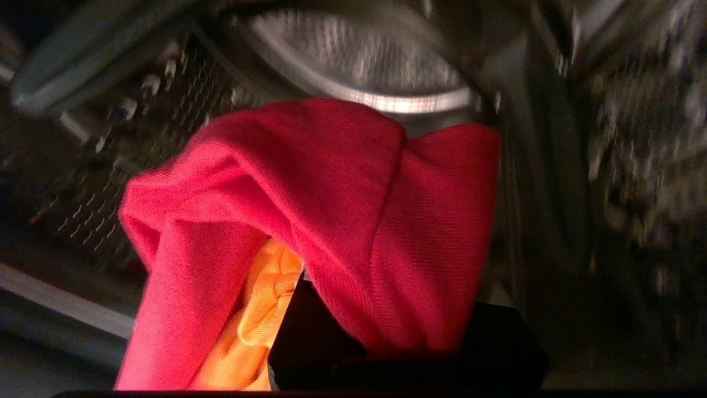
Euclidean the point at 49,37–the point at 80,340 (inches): 9.3
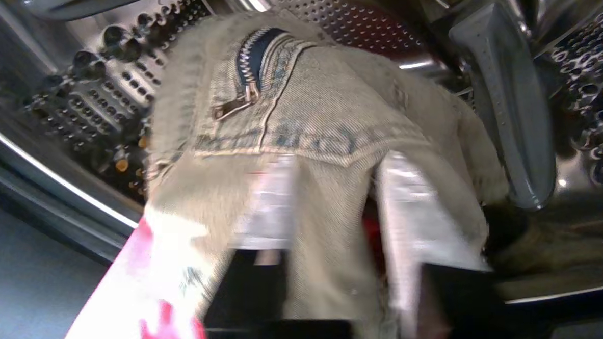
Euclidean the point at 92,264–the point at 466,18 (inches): 20.7
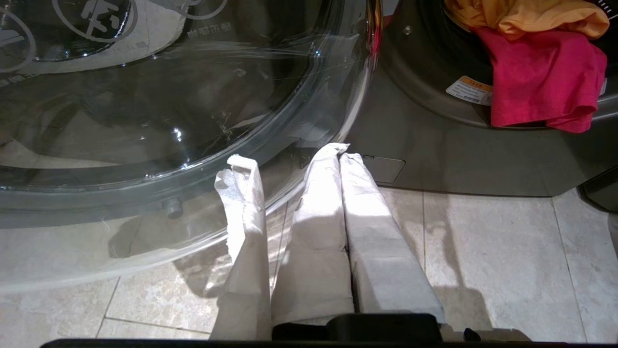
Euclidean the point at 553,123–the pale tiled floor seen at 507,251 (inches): 14.9
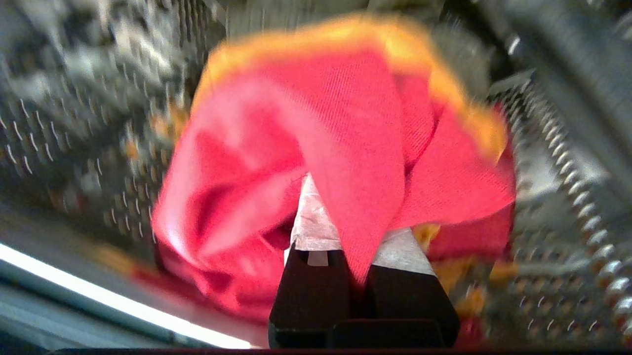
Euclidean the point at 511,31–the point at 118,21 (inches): 16.7
